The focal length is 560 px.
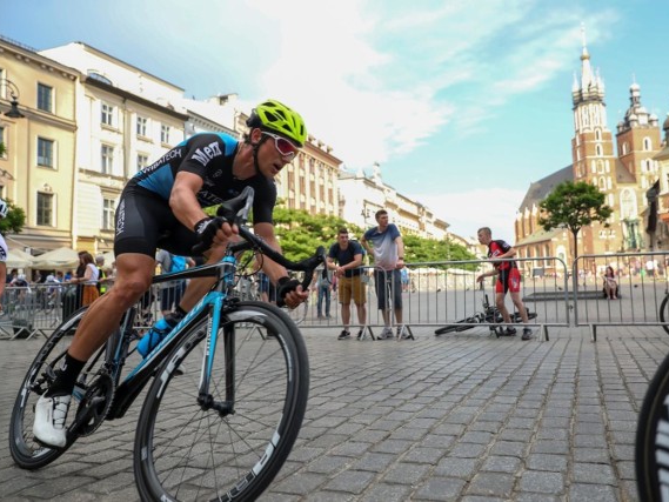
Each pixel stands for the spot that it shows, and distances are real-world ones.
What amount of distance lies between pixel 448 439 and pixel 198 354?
1613mm

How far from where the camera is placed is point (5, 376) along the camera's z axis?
6512mm

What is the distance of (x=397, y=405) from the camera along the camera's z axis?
4.19 m

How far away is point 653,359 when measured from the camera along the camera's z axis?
6.28 m

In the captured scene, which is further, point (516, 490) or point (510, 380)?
point (510, 380)

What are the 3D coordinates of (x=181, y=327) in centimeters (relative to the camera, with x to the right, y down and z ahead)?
(-66, 33, 241)

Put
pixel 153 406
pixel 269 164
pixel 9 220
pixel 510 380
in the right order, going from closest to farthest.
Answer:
pixel 153 406, pixel 269 164, pixel 510 380, pixel 9 220

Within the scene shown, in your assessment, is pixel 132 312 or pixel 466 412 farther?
pixel 466 412

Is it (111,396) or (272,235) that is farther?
(272,235)

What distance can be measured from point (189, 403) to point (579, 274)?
843cm

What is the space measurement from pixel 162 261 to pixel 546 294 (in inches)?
265

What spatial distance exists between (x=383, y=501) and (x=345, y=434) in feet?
3.62

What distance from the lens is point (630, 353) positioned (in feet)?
22.7

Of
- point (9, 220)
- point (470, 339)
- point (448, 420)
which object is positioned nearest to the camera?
point (448, 420)

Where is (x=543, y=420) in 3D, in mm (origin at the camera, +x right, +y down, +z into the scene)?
(1346, 1089, 3571)

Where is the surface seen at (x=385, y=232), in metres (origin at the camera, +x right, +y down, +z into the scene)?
(0.97, -0.36, 10.62)

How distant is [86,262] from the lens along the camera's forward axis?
42.1 feet

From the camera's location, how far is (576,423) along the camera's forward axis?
3459mm

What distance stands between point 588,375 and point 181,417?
13.2 ft

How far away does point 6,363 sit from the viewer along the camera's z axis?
309 inches

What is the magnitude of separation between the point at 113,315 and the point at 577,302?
897 centimetres

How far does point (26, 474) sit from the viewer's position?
9.19 ft

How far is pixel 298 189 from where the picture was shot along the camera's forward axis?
66316 mm
